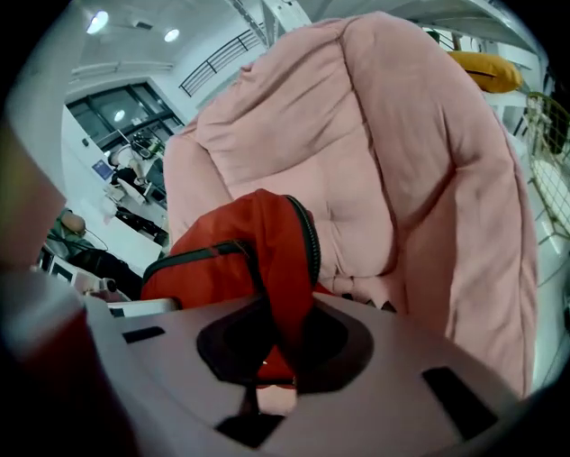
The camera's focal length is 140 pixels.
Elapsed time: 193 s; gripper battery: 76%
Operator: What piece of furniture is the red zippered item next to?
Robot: A padded pink chair.
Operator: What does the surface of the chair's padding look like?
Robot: It is soft fabric with wrinkles and stitched seams.
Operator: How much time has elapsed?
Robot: 193 s
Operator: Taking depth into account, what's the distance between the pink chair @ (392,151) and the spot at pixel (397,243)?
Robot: Around 0.164 meters.
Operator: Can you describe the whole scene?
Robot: A gripper is close to a red fabric item with a dark zipper, in front of a large padded pink chair. Behind it is a bright indoor room with white walls, ceiling lights, a dark-framed window and cluttered equipment on the left. A yellow-orange cushion-like object is at the upper right.
